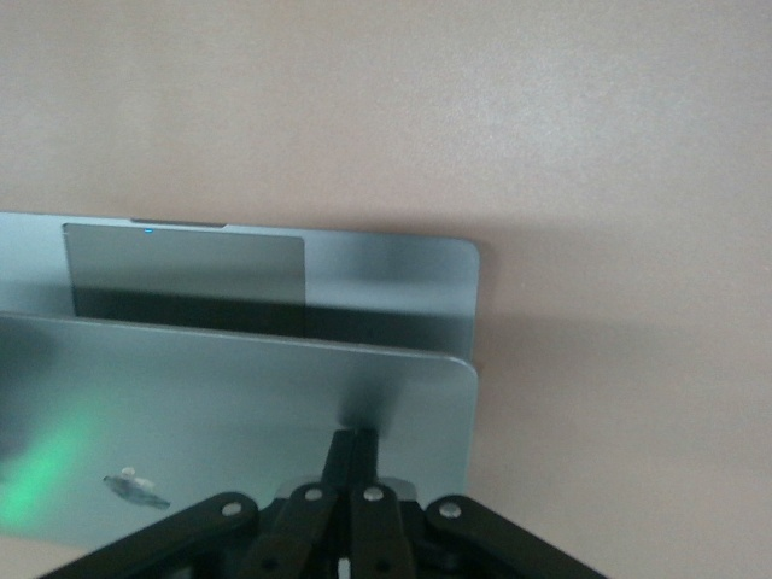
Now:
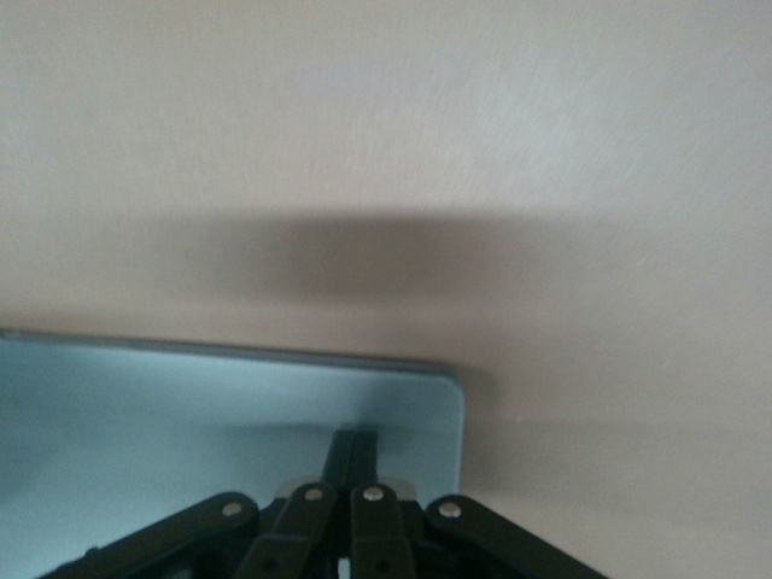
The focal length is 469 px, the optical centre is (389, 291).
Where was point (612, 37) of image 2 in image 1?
out of view
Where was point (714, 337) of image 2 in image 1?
[678, 214]
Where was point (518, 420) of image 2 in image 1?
[522, 284]
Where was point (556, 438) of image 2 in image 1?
[553, 299]
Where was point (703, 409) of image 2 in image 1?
[669, 274]
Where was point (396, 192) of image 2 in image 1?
[431, 100]
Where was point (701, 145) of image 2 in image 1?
[669, 59]
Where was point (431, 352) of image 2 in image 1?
[455, 229]
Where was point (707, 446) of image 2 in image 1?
[671, 304]
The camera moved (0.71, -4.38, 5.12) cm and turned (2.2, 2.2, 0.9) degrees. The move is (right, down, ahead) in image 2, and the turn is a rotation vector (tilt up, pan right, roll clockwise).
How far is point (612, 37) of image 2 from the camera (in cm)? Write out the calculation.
In image 1: out of view, so can't triangulate
Depth ≈ 14.6 cm
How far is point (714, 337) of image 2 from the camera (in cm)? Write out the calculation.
In image 1: (678, 214)
Lens distortion: small
With the camera's turn undone = (678, 214) rotated by (-2.2, -2.2, -0.9) degrees = (651, 230)
Shift in y = 230 - 337 = -107 px
Pixels from centre = 230 - 291 = -61 px
Depth = (focal length * move down - pixels from centre * move ahead) / shift = (469 * (-4.38) - (-61) * 5.12) / (-107) = (-2054.22 - (-312.32)) / (-107) = -1741.9 / (-107) = 16.3 cm
